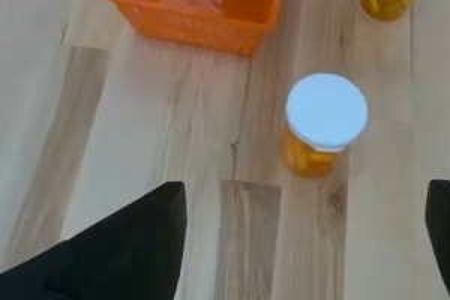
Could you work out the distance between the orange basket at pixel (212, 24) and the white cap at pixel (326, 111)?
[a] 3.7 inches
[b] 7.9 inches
a
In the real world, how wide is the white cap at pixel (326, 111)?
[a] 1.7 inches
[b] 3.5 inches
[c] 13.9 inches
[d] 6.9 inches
a
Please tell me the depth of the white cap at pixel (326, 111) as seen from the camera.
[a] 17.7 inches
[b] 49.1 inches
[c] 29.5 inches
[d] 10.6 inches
d
